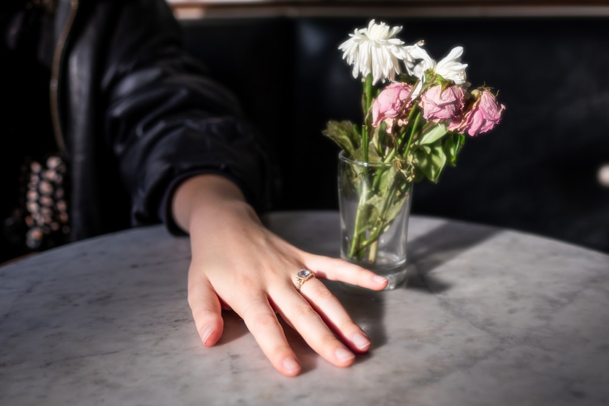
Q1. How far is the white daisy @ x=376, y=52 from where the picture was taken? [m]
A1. Approx. 0.710 m.

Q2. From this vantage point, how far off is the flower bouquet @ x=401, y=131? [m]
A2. Approx. 0.743 m.

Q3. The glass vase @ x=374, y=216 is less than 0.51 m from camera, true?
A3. No.

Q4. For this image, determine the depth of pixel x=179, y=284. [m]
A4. Approx. 0.826 m.

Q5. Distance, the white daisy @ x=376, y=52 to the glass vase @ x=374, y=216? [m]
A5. Approx. 0.155 m.

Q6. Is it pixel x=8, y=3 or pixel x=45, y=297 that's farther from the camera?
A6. Pixel x=8, y=3.

